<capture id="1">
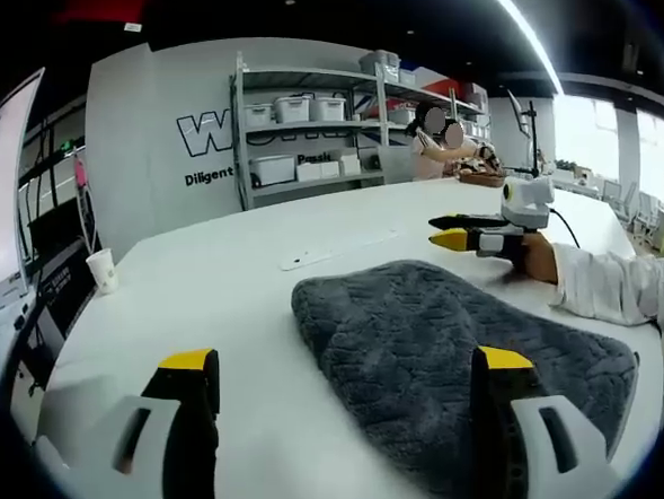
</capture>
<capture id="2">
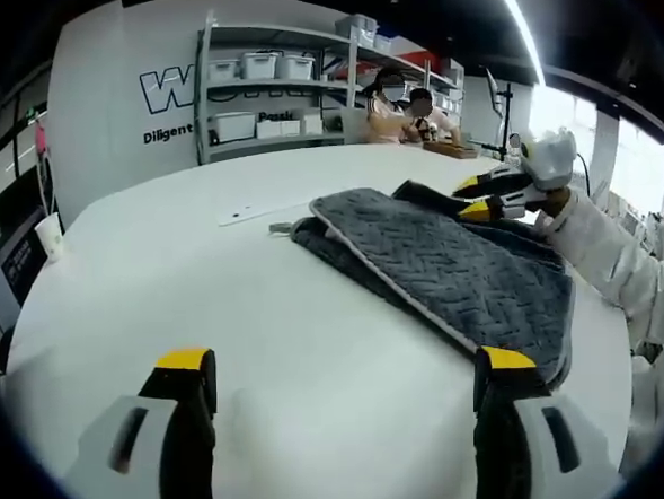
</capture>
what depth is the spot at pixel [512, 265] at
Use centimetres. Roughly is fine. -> 21cm
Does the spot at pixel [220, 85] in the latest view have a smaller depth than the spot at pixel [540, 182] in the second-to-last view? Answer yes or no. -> No
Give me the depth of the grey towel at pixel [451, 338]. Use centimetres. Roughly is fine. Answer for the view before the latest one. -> 17cm
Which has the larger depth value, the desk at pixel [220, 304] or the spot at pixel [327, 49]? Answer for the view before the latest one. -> The spot at pixel [327, 49]
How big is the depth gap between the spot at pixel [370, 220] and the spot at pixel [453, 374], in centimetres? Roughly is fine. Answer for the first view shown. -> 48cm
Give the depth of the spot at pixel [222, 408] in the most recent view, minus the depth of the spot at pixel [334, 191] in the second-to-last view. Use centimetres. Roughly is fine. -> -280cm
